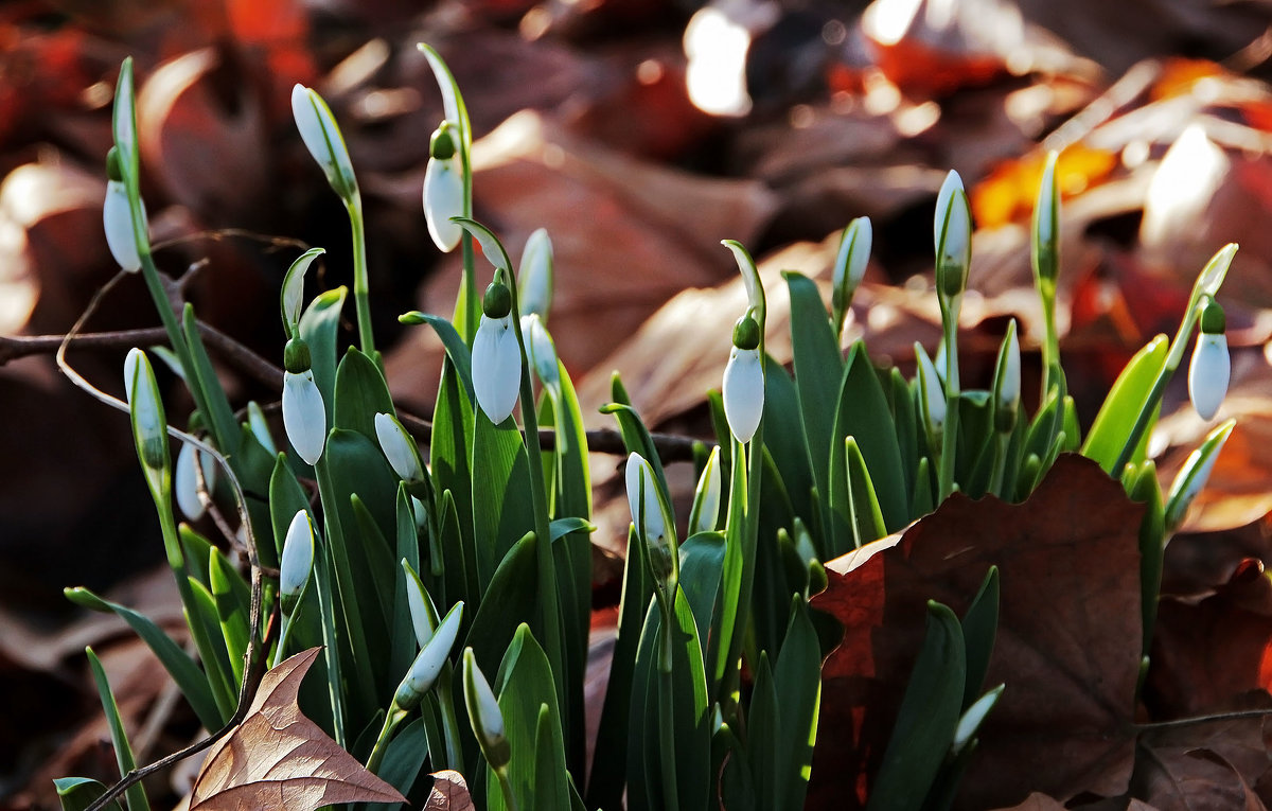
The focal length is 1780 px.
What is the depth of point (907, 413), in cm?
36.9
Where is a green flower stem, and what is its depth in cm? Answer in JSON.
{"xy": [361, 277], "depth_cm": 33.3}
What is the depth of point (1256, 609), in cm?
37.5
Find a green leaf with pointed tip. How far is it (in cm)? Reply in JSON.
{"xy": [815, 372], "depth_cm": 36.4}
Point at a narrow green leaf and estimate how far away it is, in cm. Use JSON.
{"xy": [164, 656], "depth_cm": 33.8}
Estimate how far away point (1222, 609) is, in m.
0.38
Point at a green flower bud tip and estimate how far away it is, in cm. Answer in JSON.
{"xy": [145, 410], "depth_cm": 30.4}
